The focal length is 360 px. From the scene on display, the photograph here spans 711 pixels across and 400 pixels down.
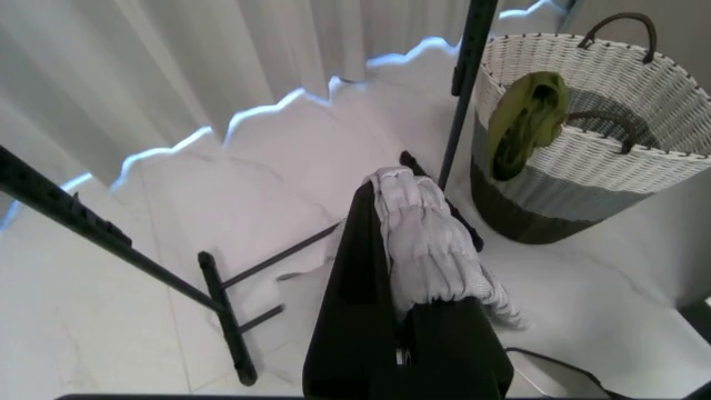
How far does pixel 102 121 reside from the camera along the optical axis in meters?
1.130

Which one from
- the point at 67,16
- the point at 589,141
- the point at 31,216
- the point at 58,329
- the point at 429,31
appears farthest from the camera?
the point at 429,31

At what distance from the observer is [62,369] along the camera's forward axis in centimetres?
94.1

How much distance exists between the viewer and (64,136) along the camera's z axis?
3.463 feet

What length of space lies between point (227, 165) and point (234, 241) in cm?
30.3

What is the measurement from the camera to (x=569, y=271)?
39.53 inches

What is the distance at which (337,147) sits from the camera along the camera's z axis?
126.8cm

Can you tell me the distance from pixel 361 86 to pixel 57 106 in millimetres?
987

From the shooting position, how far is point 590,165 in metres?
0.720

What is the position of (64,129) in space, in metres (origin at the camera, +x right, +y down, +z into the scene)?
(-0.874, -0.216, 1.051)

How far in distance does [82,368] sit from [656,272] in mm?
1583

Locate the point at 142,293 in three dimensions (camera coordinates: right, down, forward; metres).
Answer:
(-0.627, 0.270, 1.034)

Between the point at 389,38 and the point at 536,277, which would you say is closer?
the point at 536,277

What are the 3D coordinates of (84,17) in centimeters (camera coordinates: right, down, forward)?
(-69.0, -46.8, 89.0)

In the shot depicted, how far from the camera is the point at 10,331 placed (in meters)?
0.998

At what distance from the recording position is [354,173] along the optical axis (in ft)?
3.952

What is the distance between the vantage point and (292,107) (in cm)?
137.7

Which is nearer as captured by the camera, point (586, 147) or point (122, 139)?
point (586, 147)

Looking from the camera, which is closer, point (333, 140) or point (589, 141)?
point (589, 141)

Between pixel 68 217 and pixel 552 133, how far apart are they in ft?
2.606

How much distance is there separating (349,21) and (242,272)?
2.882ft

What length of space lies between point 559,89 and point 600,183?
0.256 m

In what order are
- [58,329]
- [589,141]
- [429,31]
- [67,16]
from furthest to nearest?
1. [429,31]
2. [58,329]
3. [67,16]
4. [589,141]
